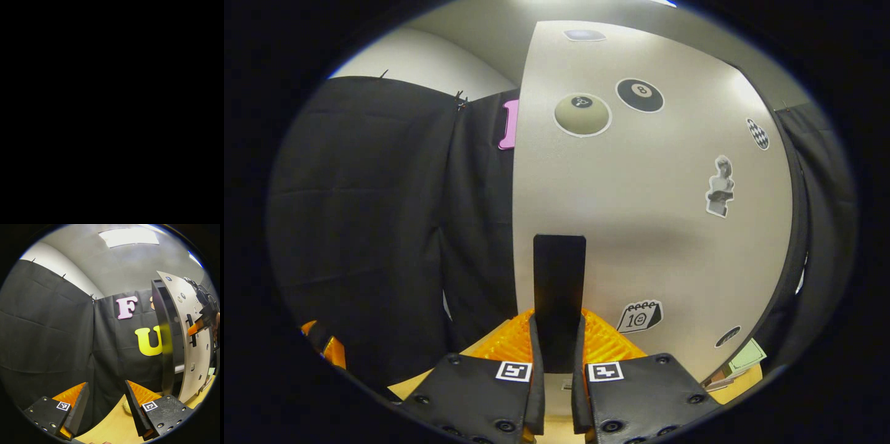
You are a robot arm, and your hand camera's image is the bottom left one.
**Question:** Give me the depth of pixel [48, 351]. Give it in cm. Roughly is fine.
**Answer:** 69 centimeters.

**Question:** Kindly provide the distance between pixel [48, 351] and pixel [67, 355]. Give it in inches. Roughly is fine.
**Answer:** 9 inches.

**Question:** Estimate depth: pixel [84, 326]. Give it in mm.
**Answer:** 1177 millimeters.

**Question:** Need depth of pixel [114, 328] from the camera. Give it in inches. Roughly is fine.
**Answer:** 44 inches.

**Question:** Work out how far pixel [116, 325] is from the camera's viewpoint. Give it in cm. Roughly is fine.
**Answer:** 111 centimeters.

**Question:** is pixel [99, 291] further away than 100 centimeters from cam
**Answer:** Yes.

